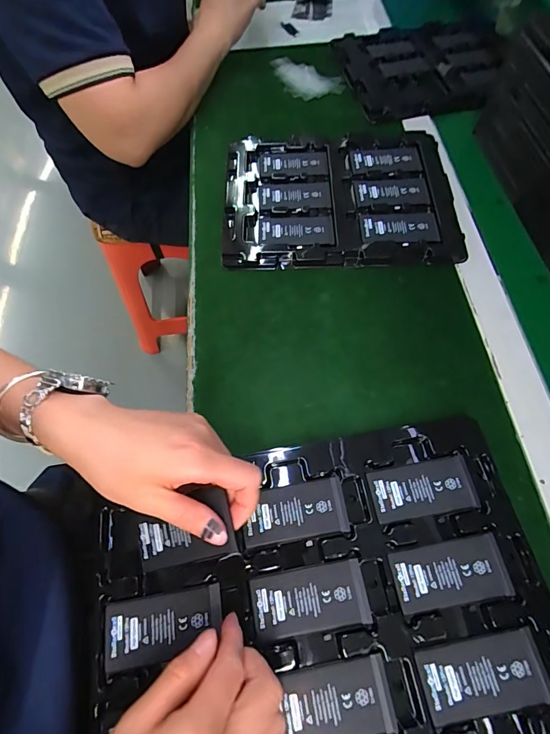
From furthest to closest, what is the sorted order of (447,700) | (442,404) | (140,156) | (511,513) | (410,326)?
(140,156)
(410,326)
(442,404)
(511,513)
(447,700)

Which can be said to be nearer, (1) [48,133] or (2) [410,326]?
(2) [410,326]

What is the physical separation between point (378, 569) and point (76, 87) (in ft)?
1.914

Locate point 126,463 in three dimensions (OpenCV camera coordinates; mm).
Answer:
(-95, 61, 245)

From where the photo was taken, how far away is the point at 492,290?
41.6 centimetres

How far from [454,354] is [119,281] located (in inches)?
35.60

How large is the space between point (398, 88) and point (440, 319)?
0.405 m

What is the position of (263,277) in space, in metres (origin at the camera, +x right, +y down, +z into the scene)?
(-0.013, -0.099, 0.428)

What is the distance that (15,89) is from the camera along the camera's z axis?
539mm

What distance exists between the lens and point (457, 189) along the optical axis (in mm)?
472

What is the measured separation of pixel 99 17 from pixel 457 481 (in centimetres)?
58.5

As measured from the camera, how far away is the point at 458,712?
0.839 ft

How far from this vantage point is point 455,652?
0.270m

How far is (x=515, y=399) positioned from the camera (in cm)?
36.0

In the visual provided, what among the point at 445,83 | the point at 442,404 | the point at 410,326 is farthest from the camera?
the point at 445,83

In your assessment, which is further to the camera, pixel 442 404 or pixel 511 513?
pixel 442 404

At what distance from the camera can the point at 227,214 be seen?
476 millimetres

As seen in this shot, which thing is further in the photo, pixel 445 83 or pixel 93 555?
pixel 445 83

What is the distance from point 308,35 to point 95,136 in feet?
1.491

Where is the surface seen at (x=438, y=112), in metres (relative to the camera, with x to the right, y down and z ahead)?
(0.237, -0.368, 0.555)

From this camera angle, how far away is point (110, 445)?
25.2 cm

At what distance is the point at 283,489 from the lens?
0.325 metres

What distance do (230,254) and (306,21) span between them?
57.6 cm
